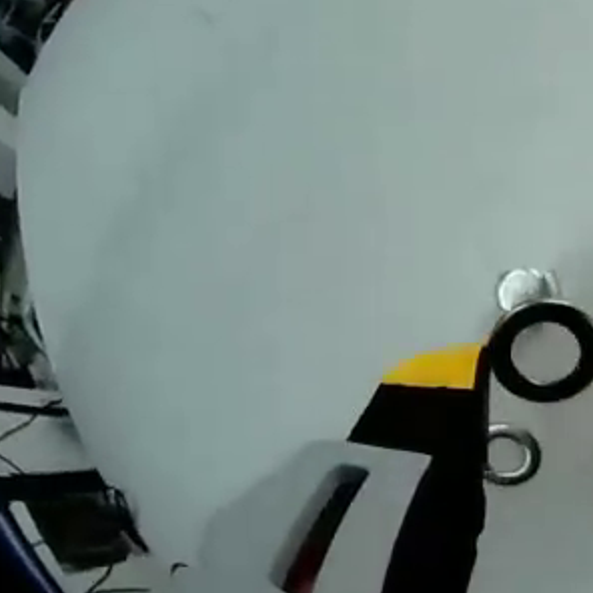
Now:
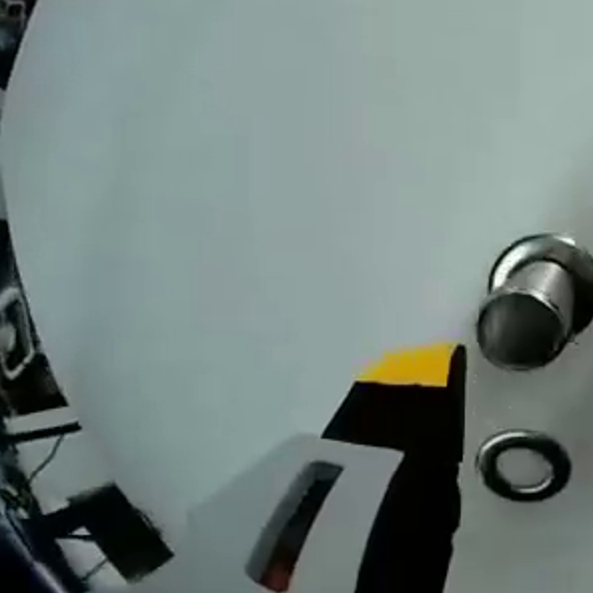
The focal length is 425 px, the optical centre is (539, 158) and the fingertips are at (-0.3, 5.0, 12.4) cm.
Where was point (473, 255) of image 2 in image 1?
[470, 285]
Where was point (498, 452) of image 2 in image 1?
[488, 442]
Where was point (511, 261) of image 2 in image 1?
[509, 290]
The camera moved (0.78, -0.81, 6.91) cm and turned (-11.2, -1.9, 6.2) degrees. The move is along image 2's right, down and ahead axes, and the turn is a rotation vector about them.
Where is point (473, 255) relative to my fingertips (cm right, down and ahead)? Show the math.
Same point in image 1: (470, 285)
Lens distortion: too large to triangulate
Depth ≈ 15.0 cm
Right of the camera = (x - centre x) * depth / focal length = (473 - 539) * 15.0 / 425 = -2.3 cm
Down from the camera = (y - centre y) * depth / focal length = (255 - 158) * 15.0 / 425 = 3.4 cm
Offset = (right, down, depth) - fingertips = (-2.3, 3.4, 15.0) - (-0.3, 5.0, 12.4) = (-2.0, -1.6, 2.6) cm
Between the fingers? no
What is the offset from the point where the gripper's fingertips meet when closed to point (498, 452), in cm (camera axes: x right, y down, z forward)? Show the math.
Same point in image 1: (488, 442)
Lens distortion: large, but it mostly cancels out here
With the camera's turn undone = (488, 442) rotated by (11.2, 1.9, -6.2) degrees = (530, 337)
Disparity in y = 337 - 452 = -115 px
Pixels from centre = 337 - 158 = 179 px
Depth = (focal length * move down - pixels from centre * move ahead) / disparity = (425 * (-0.81) - 179 * 6.91) / (-115) = (-344.25 - 1236.89) / (-115) = -1581.14 / (-115) = 13.7 cm
Right of the camera ≈ -1.6 cm
Down from the camera ≈ 11.5 cm
Offset = (right, down, depth) - fingertips = (-1.6, 11.5, 13.7) - (-0.3, 5.0, 12.4) = (-1.3, 6.5, 1.3) cm
Between the fingers? no
